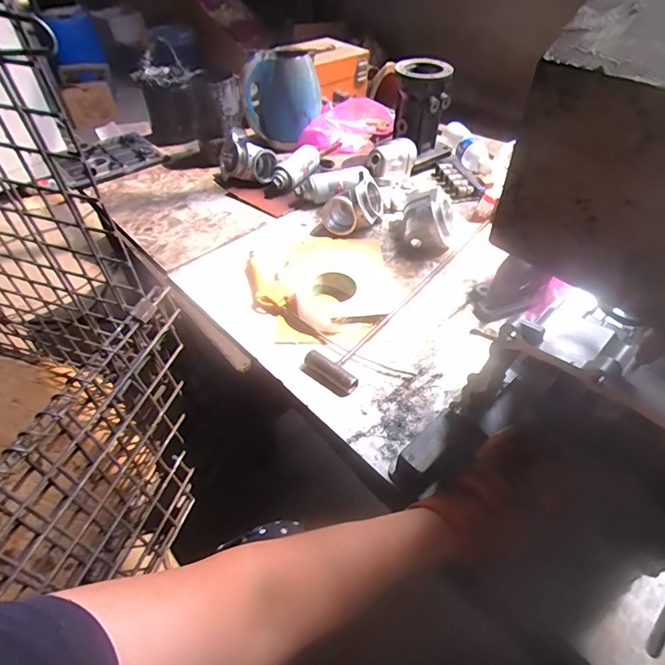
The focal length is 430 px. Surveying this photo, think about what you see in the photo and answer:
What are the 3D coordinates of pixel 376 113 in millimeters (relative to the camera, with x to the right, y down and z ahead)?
(117, -579, 1126)

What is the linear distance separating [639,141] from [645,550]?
14.54 inches

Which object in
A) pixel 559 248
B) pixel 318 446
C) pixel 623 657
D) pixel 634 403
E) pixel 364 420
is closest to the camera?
pixel 559 248

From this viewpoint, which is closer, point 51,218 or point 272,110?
point 51,218

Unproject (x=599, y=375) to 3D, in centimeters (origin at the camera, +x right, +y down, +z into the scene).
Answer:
(21.1, 3.4, 33.8)

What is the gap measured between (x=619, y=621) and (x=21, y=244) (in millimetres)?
905

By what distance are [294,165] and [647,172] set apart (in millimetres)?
871

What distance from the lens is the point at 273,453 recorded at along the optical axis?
1019mm

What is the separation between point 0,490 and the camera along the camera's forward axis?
47.3 cm

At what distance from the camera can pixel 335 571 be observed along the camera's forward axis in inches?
12.83

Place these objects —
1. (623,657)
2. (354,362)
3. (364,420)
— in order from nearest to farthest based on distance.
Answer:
(623,657) < (364,420) < (354,362)

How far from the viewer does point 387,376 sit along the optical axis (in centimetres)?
62.3

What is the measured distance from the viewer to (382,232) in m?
0.878

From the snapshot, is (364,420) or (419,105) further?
(419,105)

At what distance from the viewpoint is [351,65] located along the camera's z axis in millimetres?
1252

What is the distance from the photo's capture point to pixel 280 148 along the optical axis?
110.1cm

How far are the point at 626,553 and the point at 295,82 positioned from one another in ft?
3.645

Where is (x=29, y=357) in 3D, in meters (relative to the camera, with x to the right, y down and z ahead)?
(-0.725, 0.061, 1.020)

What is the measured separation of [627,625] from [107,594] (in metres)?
0.438

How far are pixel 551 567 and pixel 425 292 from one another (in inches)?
17.58

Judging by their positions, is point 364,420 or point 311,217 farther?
point 311,217

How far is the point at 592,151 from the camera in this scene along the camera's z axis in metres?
0.205

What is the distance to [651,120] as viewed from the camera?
0.590 ft
